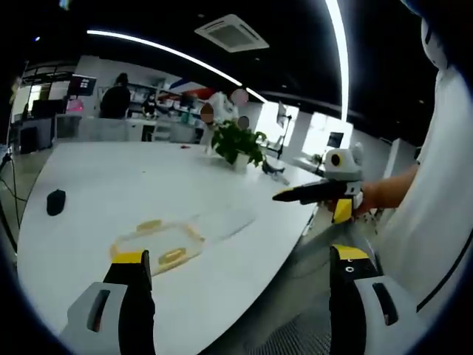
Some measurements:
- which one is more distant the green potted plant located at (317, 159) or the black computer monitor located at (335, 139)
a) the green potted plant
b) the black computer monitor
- a) the green potted plant
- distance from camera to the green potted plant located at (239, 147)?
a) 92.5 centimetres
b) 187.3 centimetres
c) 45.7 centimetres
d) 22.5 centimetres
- a) 92.5 centimetres
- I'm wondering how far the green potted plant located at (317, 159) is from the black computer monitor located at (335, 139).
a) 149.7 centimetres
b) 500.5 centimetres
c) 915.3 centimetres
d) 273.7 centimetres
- a) 149.7 centimetres
